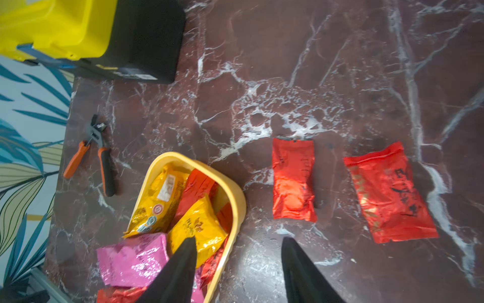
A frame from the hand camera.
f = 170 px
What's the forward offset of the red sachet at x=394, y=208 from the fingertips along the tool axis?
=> about 7 centimetres
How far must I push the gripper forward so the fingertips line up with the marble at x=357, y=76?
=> about 18 centimetres
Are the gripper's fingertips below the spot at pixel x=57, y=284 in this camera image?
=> nope
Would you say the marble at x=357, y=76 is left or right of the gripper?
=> right
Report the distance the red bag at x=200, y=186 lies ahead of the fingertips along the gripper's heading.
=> about 15 centimetres
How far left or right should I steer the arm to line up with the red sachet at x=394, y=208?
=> 16 centimetres right
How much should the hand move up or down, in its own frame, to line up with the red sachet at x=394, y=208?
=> 4 centimetres down
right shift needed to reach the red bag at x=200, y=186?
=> nope
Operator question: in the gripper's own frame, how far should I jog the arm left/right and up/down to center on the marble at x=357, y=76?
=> 15 centimetres right and 7 centimetres up
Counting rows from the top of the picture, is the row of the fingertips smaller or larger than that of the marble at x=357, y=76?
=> larger
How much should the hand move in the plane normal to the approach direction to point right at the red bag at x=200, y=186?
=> 6 centimetres left and 8 centimetres down
